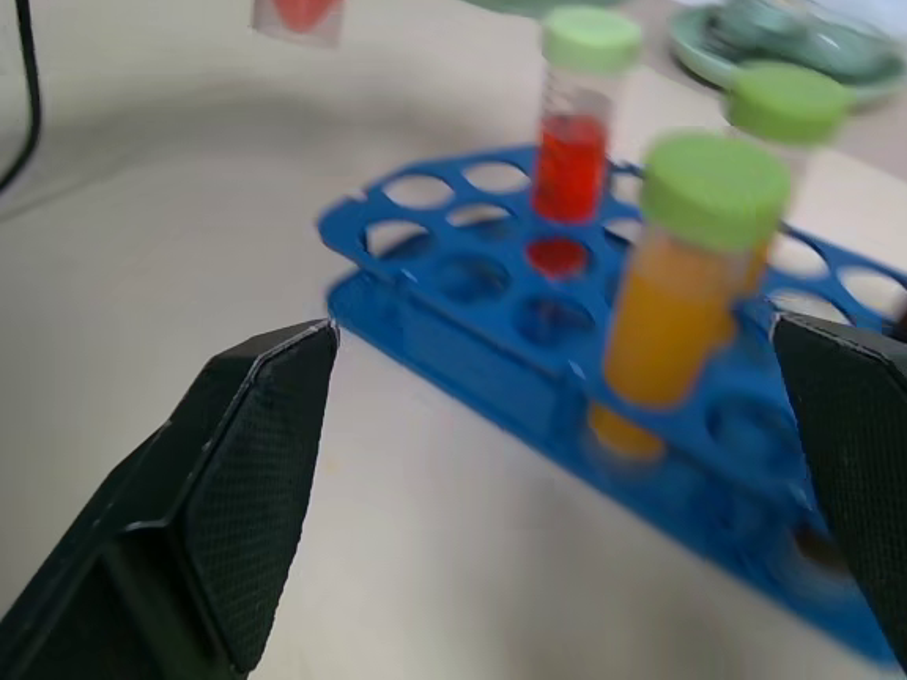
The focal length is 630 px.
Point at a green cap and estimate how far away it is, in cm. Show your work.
Position in the image: (715, 188)
Endpoints: (646, 168), (781, 213)
Size in pixels = √((781 − 646)² + (213 − 168)²) = 142 px
Actual size ≈ 3.1 cm
Depth = focal length × actual size / size in pixels = 630 × 3.1 / 142 = 13.8 cm
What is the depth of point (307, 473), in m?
0.09
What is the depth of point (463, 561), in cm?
18.8
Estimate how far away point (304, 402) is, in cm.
8.4
